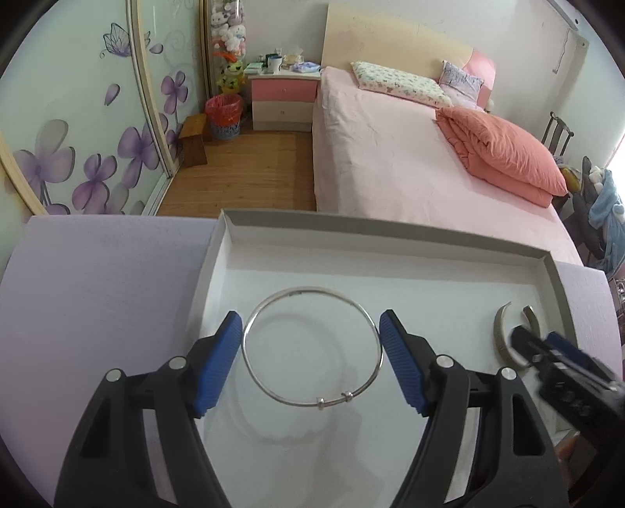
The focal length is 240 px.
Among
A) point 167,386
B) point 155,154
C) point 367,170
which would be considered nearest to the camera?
point 167,386

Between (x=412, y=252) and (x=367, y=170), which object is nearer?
(x=412, y=252)

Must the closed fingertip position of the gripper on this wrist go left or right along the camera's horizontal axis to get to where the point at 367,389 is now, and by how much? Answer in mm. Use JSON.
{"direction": "right", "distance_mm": 33}

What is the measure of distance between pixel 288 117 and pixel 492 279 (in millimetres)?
1657

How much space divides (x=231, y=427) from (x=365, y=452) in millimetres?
78

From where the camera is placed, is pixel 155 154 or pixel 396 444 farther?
pixel 155 154

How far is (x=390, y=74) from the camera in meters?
1.187

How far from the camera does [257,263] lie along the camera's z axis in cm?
15.9

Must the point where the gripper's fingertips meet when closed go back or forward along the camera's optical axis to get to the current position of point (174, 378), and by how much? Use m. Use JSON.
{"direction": "back", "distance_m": 0.070}

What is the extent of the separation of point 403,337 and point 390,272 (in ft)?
0.293

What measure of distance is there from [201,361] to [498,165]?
1104 mm

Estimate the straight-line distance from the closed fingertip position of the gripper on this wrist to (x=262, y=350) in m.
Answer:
0.036

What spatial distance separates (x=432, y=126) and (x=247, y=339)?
132.7cm

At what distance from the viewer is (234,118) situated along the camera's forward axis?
4.432 ft

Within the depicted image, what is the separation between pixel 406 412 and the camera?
11.6 cm

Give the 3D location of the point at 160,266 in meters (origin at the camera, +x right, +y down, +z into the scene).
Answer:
(-0.114, 0.008, 0.154)

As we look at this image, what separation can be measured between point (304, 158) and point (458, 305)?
1.409m

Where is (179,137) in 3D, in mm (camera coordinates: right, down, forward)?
(-794, -705, 1148)

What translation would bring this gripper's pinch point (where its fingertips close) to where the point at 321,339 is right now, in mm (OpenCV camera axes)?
(6, 16, 8)

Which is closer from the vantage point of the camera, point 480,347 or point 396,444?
point 396,444

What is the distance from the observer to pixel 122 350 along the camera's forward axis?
11.7cm

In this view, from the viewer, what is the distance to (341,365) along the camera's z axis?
5.15 inches

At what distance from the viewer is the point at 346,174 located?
0.724 metres

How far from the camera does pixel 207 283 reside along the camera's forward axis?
127 mm

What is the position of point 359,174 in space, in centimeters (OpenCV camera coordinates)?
(14.6, -25.0, 70.8)

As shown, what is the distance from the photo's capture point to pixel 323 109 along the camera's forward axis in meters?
1.082

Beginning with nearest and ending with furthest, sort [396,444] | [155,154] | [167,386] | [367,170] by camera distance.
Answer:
[167,386]
[396,444]
[367,170]
[155,154]
